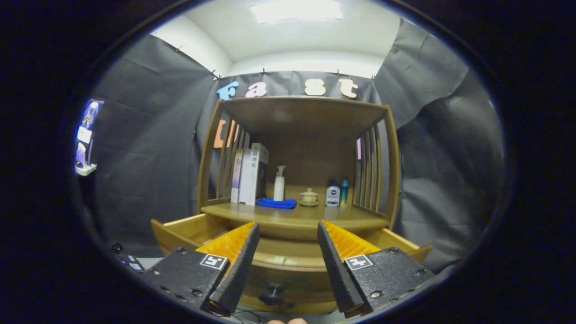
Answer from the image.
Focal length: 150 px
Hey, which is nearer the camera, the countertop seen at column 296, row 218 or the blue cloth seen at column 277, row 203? countertop
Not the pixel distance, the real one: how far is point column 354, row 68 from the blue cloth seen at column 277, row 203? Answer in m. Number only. 2.006
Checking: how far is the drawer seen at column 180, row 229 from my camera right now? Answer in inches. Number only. 8.6
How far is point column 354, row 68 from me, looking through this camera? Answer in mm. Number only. 1341
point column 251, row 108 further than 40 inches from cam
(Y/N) N
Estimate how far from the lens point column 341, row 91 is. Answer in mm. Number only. 1060
